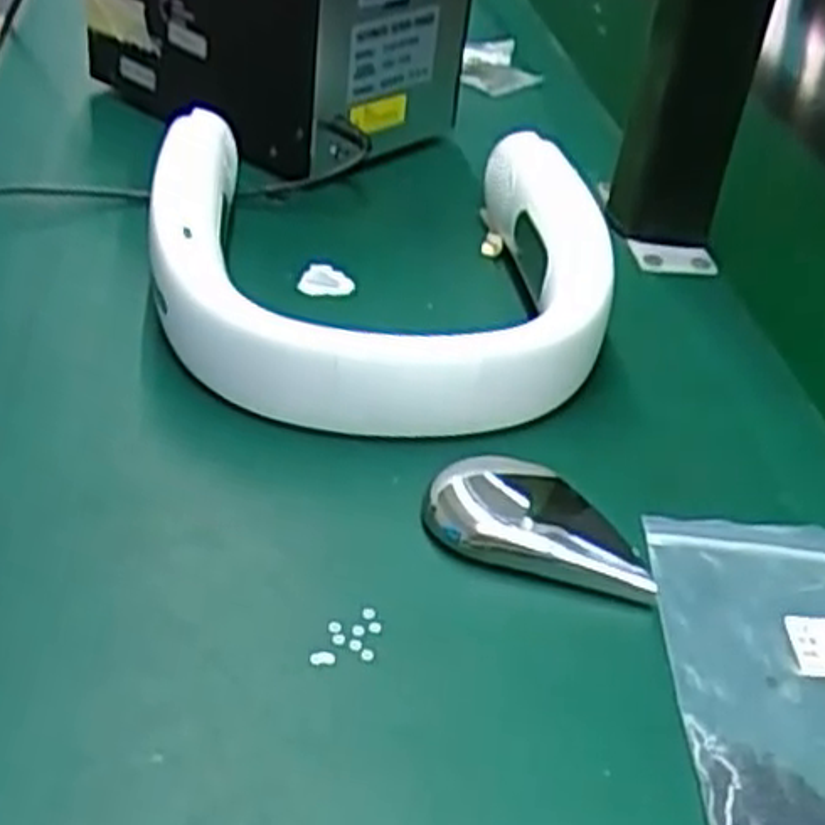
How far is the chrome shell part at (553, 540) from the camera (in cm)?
39.0
